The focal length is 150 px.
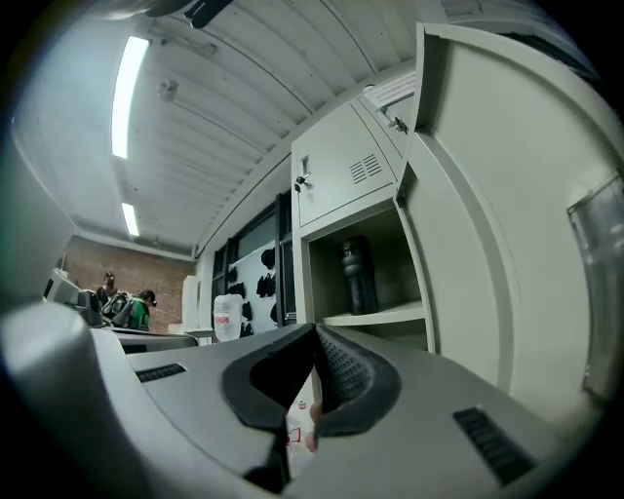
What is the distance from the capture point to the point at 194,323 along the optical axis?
278.4cm

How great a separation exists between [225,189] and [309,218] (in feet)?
8.043

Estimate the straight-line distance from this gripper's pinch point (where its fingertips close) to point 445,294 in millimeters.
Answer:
194

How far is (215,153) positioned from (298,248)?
2.109m

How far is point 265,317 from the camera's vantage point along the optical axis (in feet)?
5.729

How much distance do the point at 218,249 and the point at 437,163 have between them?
4.228 m

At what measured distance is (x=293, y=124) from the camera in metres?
1.390

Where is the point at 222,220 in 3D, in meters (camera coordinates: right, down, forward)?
(-1.736, -0.558, 2.511)

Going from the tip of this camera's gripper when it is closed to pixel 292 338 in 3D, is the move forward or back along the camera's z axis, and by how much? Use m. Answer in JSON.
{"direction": "back", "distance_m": 0.031}

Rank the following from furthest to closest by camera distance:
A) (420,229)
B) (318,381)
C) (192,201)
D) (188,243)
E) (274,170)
(188,243), (192,201), (274,170), (318,381), (420,229)

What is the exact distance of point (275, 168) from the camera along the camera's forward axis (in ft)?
5.494

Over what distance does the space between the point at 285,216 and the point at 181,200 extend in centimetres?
209.9

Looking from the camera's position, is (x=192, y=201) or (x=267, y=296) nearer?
(x=267, y=296)

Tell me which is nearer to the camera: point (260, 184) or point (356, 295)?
point (356, 295)

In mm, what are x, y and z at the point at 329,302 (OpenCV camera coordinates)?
(39, 143, 389)

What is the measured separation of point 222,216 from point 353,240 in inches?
113.28

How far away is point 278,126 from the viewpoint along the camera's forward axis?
4.562 feet

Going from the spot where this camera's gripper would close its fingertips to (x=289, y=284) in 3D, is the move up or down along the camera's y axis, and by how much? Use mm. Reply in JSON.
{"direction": "down", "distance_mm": 320}

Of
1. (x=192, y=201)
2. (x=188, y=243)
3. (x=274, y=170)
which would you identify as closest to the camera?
(x=274, y=170)

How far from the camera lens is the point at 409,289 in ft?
1.792

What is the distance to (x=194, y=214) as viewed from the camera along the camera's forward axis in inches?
99.98

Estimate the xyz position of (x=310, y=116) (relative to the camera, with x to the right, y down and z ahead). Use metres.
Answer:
(-0.045, -1.499, 1.322)

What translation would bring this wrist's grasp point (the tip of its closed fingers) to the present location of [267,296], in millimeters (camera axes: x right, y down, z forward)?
(-589, 541, 1680)

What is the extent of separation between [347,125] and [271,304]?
181.3cm

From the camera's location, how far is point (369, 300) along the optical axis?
34.5cm

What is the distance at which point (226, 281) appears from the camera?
105.38 inches

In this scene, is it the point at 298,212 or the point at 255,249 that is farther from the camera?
the point at 255,249
